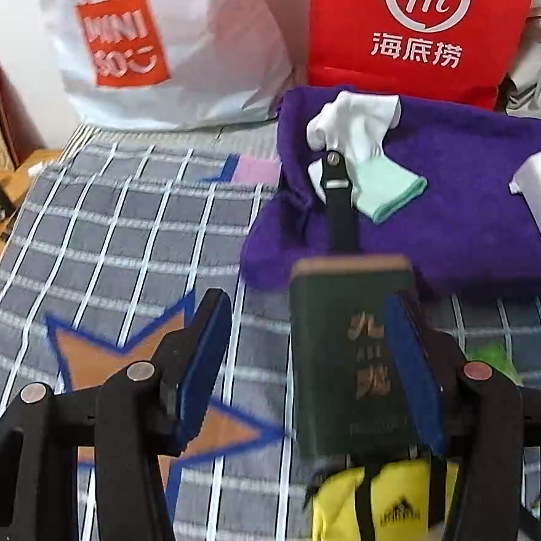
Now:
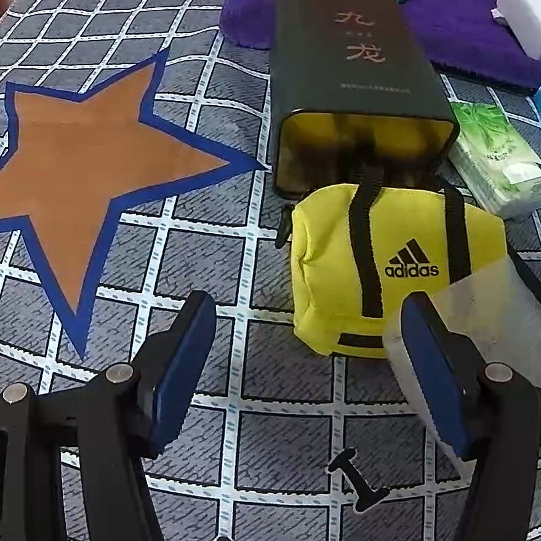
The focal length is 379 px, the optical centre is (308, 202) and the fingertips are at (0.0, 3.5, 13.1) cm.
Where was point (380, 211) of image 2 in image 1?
[380, 483]
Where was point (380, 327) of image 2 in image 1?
out of view
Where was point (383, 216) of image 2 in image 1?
[382, 485]
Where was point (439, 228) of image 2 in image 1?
[424, 487]
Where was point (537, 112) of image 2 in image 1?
out of view
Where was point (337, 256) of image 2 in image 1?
[345, 522]
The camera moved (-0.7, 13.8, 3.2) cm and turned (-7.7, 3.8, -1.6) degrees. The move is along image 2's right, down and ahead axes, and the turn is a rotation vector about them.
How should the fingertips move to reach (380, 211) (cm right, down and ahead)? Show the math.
Same point in image 1: (380, 483)
Lens distortion: too large to triangulate
Estimated depth ≈ 16.6 cm
Right of the camera = (x − centre x) × depth ÷ focal length = (380 − 308) × 16.6 ÷ 379 = 3.2 cm
Down from the camera = (y − centre y) × depth ÷ focal length = (211 − 202) × 16.6 ÷ 379 = 0.4 cm
Offset = (right, down, depth) − fingertips = (3.2, 0.4, 16.6) − (0.0, 3.5, 13.1) = (3.2, -3.1, 3.5) cm
Would the fingertips close on that exact spot? no
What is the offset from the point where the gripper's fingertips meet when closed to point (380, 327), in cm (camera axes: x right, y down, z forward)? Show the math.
Same point in image 1: out of view, so can't triangulate
Estimated depth ≈ 14.0 cm
Right of the camera ≈ 2.8 cm
Down from the camera ≈ 4.9 cm
Offset = (right, down, depth) − fingertips = (2.8, 4.9, 14.0) − (0.0, 3.5, 13.1) = (2.8, 1.4, 0.9) cm
Would the fingertips close on that exact spot? maybe
